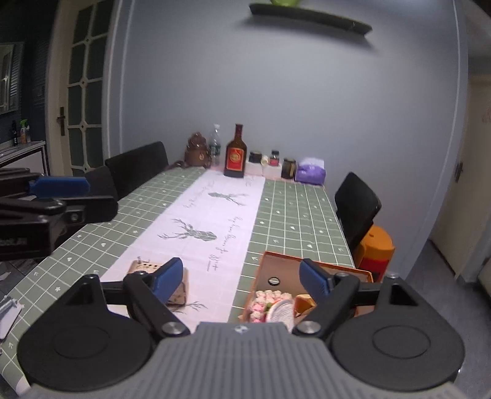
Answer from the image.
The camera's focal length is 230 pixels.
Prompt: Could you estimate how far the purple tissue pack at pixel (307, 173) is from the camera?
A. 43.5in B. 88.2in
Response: A

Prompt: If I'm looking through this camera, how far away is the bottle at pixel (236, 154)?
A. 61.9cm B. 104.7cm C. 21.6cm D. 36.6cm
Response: B

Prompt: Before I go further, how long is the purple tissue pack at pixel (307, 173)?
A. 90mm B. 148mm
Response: B

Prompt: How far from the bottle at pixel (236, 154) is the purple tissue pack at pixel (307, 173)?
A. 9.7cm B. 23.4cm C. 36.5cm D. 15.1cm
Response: C

